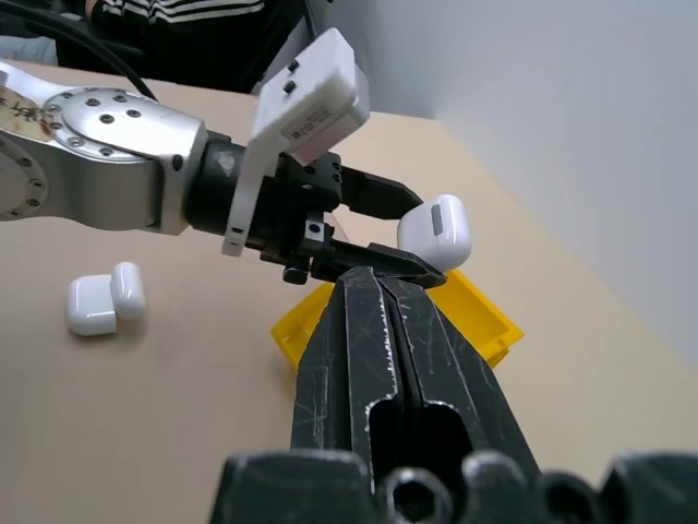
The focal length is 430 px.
In the real scene, the spot at (622,247) and the held case @ (433,230) are separated by 19.8in, point to point.
Of the held case @ (433,230) and the spot at (622,247), the one sitting further away is the spot at (622,247).
Relative to the camera, the spot at (88,198) sits at a depth of 7.6in.
